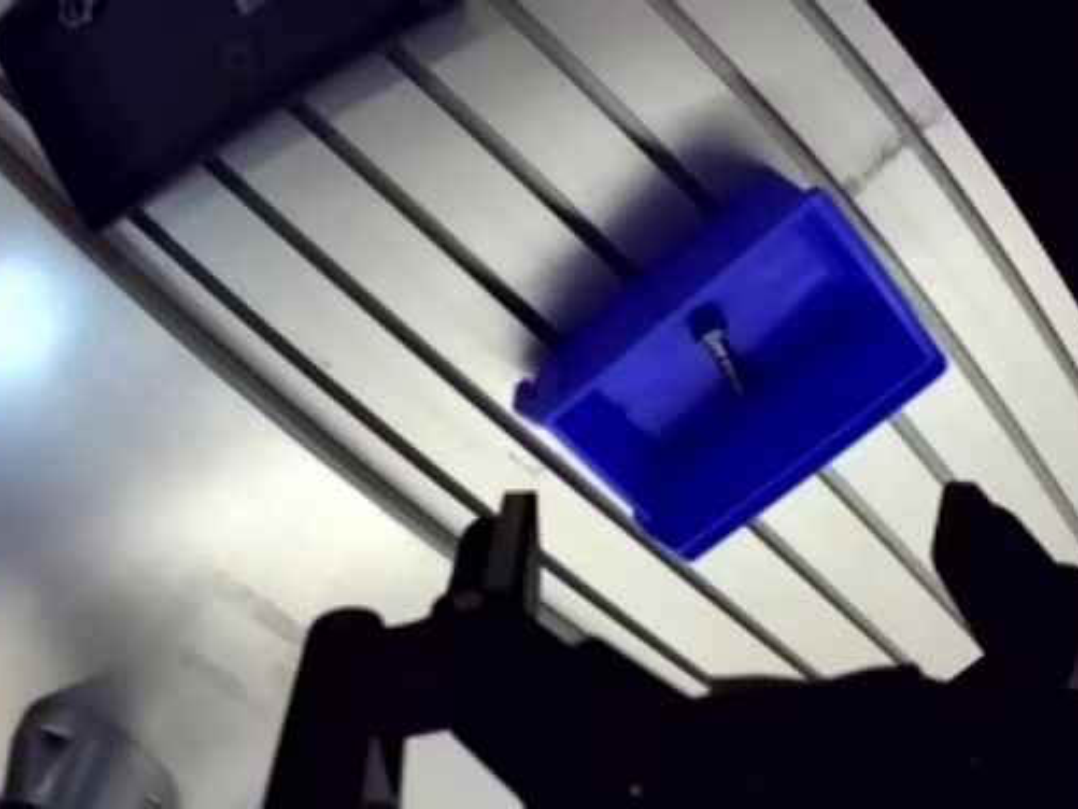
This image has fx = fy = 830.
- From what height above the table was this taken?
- About 37.9 centimeters
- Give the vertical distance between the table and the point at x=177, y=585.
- About 0.0 centimeters
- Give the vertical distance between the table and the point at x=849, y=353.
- About 2.8 centimeters
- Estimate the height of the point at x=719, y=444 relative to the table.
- About 2.0 centimeters
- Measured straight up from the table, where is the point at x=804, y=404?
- About 3.7 centimeters
